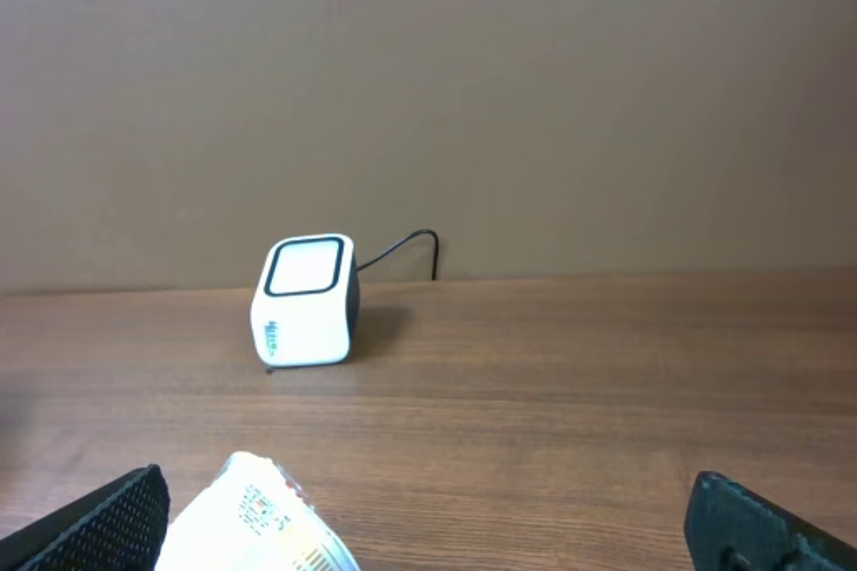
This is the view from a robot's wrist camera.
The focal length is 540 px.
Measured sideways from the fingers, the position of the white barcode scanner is 0.111 meters to the left.
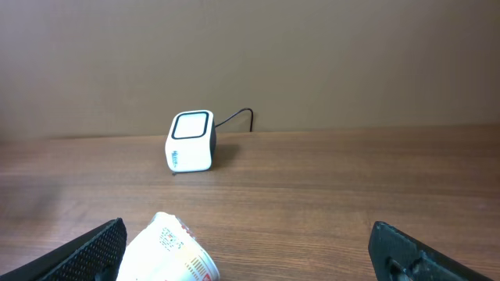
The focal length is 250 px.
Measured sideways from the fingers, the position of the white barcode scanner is 0.111 meters to the left.
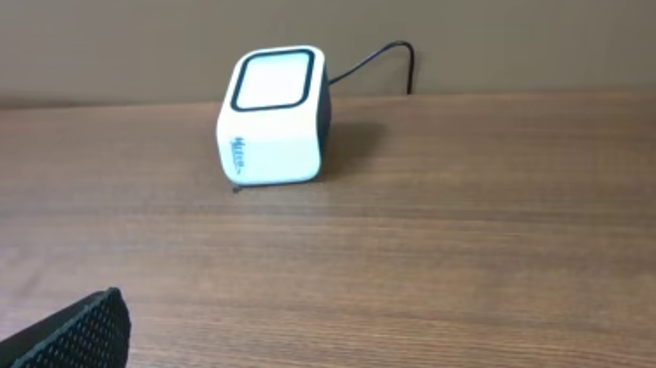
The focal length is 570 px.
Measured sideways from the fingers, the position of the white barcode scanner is 0.110 meters to the left.
